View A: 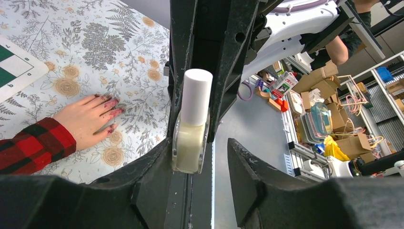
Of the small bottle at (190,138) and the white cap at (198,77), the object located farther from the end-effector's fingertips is the white cap.
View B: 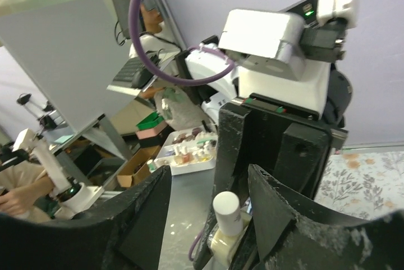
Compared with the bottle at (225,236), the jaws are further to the left in the image.
